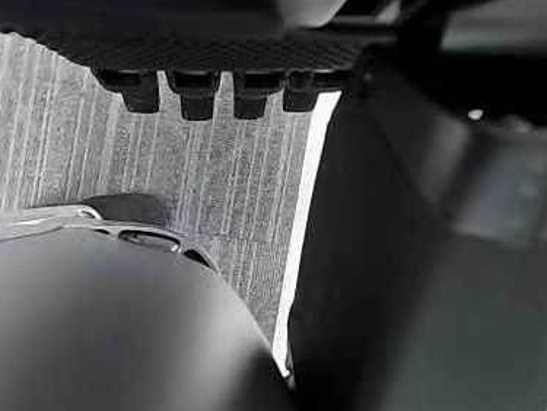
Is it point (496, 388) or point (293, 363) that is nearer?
point (496, 388)

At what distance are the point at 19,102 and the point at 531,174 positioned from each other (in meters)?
0.586

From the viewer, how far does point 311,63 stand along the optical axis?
7.5cm

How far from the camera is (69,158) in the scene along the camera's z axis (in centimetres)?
52.6

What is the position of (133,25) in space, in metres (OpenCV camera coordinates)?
(-0.019, -0.025, 0.058)

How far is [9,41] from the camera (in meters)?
0.493

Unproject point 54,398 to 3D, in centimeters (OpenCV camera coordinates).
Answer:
(-3.2, 2.9, 6.2)

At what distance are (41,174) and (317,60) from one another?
537 millimetres

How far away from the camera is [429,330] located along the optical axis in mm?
50

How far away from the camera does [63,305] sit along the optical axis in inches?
3.01

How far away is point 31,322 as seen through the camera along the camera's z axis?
7.2 centimetres

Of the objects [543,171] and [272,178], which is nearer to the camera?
[543,171]

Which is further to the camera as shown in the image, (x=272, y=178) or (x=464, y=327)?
(x=272, y=178)

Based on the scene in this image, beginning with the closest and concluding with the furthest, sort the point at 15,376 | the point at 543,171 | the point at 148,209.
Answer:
the point at 543,171
the point at 15,376
the point at 148,209

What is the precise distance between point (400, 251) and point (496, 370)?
17 mm

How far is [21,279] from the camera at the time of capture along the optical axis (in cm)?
7.9

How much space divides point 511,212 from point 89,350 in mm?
64

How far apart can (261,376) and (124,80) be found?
0.075 metres

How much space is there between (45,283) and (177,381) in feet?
0.109

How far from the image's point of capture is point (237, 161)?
590 millimetres

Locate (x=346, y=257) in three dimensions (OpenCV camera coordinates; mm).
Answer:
(10, 7, 60)

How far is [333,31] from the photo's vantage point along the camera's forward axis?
61 mm

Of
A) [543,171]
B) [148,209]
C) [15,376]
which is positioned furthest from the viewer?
[148,209]
